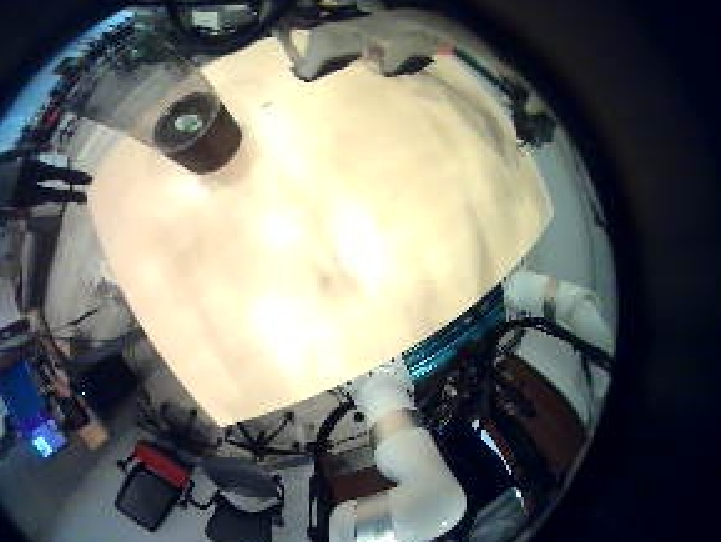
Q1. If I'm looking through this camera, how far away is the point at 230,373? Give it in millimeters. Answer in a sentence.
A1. From where the picture was taken, the point at 230,373 is about 257 mm away.

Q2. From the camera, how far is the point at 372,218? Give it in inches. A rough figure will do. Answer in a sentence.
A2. The estimated depth of the point at 372,218 from the camera is 12 in.

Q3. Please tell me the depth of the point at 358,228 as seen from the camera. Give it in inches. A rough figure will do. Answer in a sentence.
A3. In this image, the depth of the point at 358,228 is roughly 12 in.

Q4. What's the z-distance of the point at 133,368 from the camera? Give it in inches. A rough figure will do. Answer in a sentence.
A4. Measured from the camera, the point at 133,368 is 23 in away.

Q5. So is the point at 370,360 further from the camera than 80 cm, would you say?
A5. no

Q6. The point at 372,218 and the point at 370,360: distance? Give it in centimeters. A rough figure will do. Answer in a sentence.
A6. In the real scene, the point at 372,218 and the point at 370,360 are separated by 24 cm, point to point.

